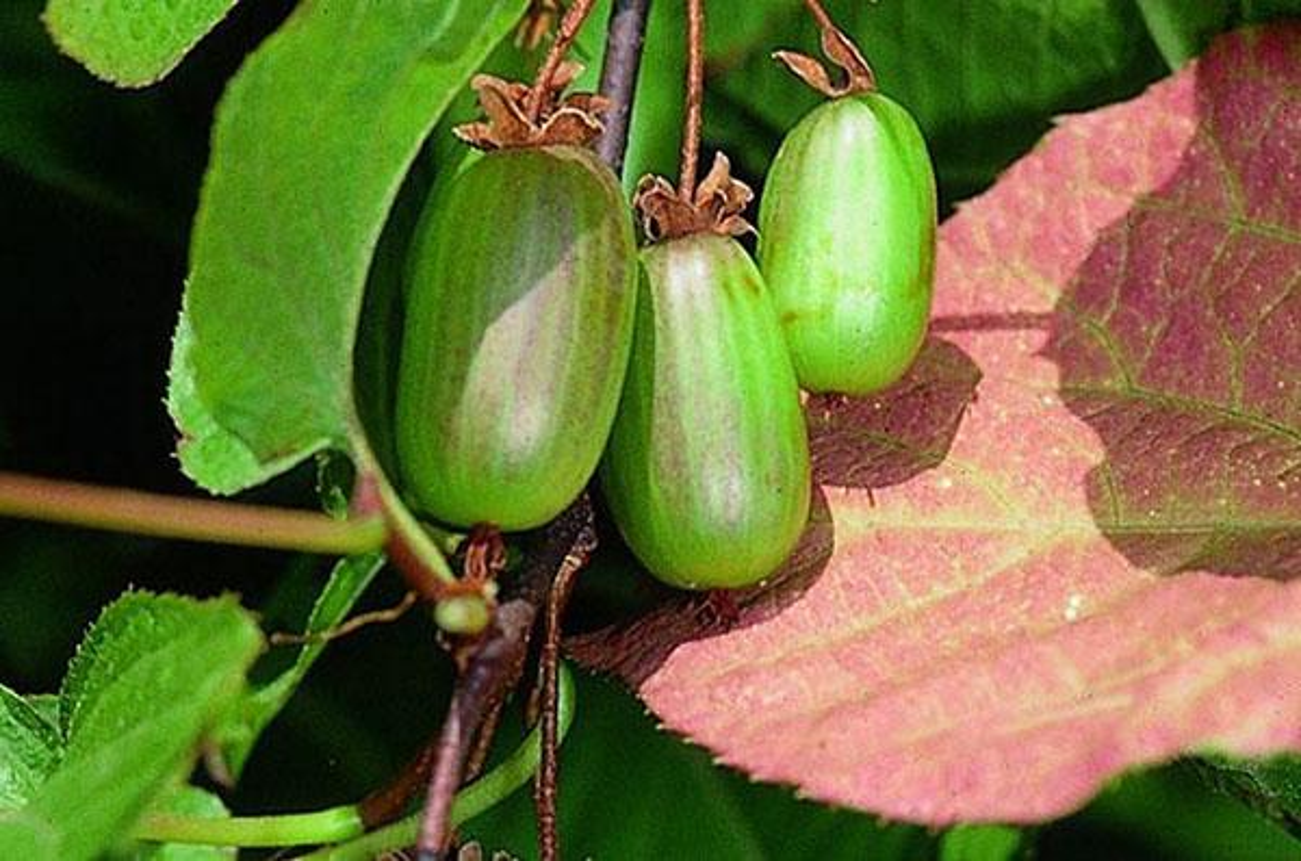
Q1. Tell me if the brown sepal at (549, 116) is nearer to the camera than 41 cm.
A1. Yes

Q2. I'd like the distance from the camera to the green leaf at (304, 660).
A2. Approximately 26 cm

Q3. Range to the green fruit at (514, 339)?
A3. Approximately 23 cm

